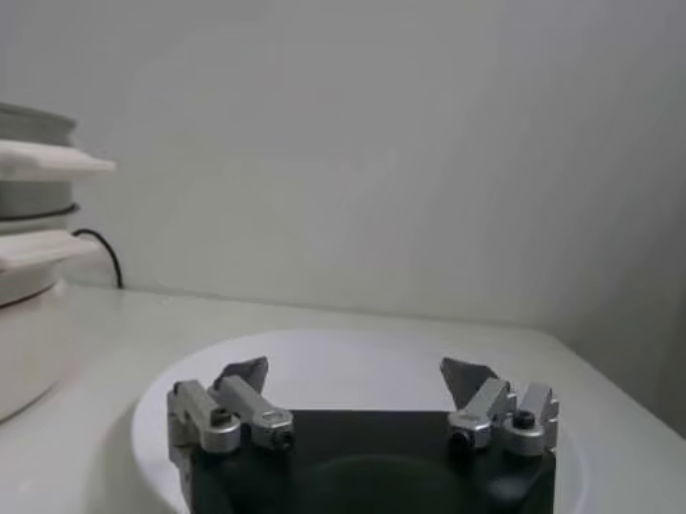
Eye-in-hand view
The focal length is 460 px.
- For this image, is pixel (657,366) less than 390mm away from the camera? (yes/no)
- no
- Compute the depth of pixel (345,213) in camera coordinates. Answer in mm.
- 658mm
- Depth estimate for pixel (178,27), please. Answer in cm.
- 60.6cm
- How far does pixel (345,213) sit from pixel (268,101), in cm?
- 18.4cm
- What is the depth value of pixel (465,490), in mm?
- 124mm
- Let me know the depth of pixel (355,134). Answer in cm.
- 63.4cm
